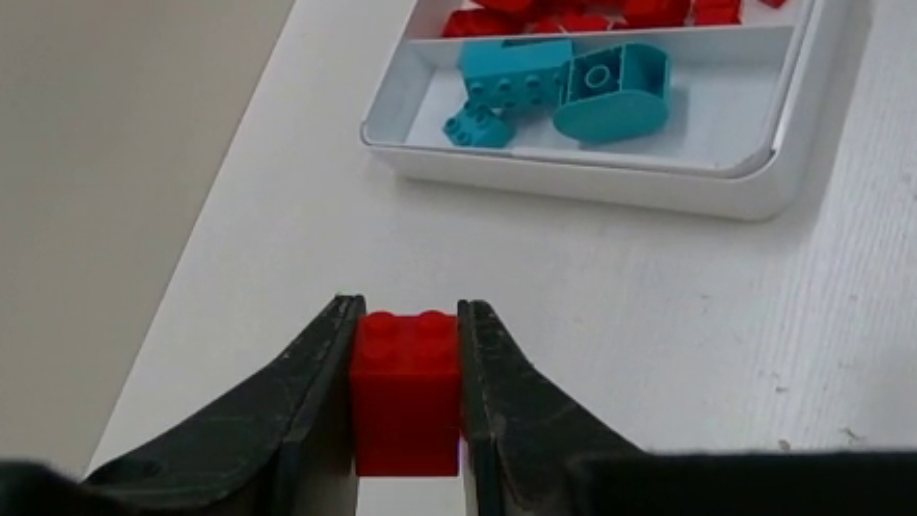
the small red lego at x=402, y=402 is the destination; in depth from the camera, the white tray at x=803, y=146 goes closer
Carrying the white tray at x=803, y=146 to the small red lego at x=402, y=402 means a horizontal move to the left in the frame.
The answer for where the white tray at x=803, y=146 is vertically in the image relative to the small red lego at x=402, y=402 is up.
